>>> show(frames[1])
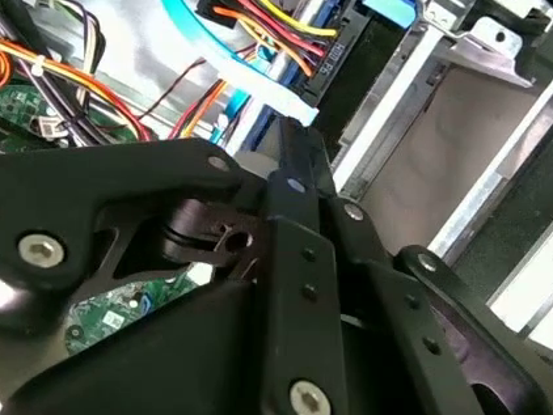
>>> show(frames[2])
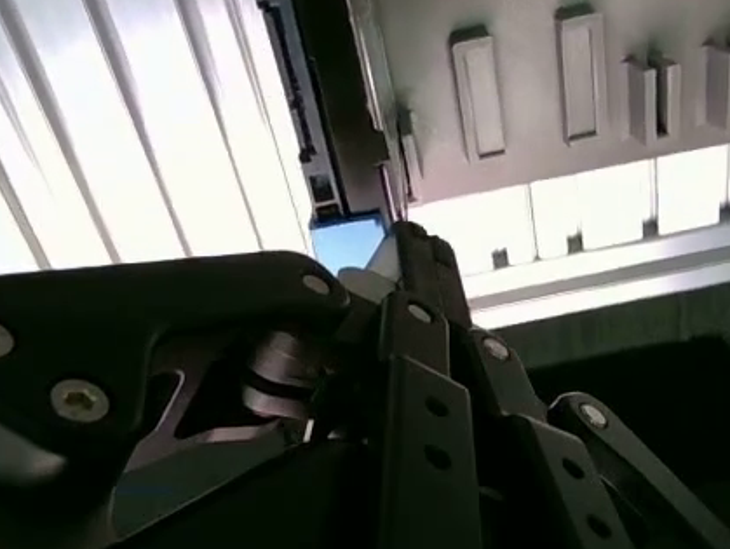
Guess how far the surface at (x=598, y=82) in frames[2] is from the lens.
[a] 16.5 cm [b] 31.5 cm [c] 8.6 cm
[b] 31.5 cm

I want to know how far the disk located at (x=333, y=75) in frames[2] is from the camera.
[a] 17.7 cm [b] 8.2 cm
[a] 17.7 cm

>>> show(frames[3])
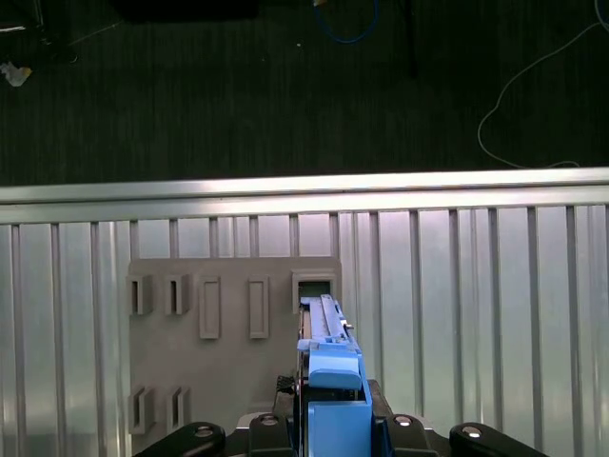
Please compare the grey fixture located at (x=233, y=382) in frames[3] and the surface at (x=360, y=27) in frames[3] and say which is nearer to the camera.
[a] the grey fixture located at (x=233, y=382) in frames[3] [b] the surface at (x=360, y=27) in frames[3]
[a] the grey fixture located at (x=233, y=382) in frames[3]

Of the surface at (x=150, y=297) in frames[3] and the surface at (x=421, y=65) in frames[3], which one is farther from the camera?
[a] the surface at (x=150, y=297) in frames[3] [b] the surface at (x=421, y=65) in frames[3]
[b] the surface at (x=421, y=65) in frames[3]

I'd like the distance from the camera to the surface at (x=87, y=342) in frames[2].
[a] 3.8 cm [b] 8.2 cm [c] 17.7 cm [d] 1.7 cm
[b] 8.2 cm

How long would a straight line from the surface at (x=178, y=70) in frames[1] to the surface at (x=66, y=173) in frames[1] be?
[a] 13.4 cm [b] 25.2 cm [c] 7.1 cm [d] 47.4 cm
[b] 25.2 cm

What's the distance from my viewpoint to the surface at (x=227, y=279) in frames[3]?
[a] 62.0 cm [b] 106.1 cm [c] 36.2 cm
[c] 36.2 cm

